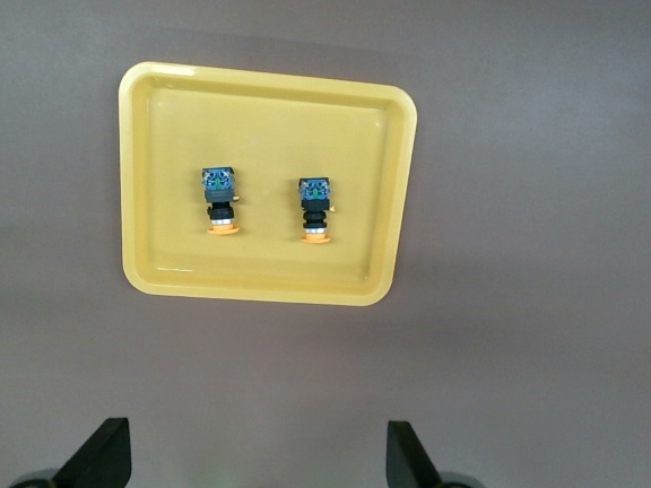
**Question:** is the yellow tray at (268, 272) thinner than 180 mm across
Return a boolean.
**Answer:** False

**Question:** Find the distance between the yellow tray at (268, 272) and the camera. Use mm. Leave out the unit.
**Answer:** 568

